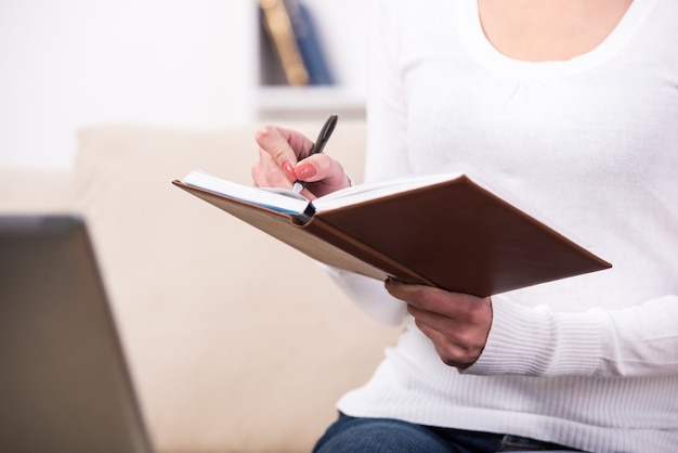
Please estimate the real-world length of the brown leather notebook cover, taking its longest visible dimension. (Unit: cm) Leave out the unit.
28.5
